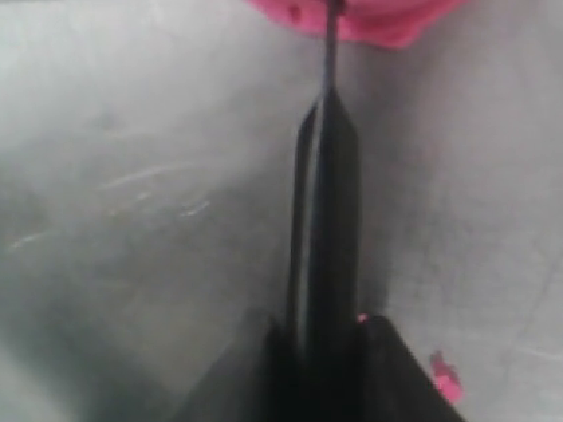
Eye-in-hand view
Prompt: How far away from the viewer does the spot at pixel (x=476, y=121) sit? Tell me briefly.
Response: The depth of the spot at pixel (x=476, y=121) is 118 millimetres.

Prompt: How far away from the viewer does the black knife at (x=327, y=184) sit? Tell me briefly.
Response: The depth of the black knife at (x=327, y=184) is 113 millimetres.

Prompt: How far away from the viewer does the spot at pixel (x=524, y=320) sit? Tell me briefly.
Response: The depth of the spot at pixel (x=524, y=320) is 124 millimetres.

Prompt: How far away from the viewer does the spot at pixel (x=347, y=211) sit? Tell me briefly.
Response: The depth of the spot at pixel (x=347, y=211) is 116 millimetres.

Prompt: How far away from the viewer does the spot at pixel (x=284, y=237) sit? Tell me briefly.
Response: The depth of the spot at pixel (x=284, y=237) is 126 millimetres.

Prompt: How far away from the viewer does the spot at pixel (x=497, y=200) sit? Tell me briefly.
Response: The depth of the spot at pixel (x=497, y=200) is 121 millimetres.

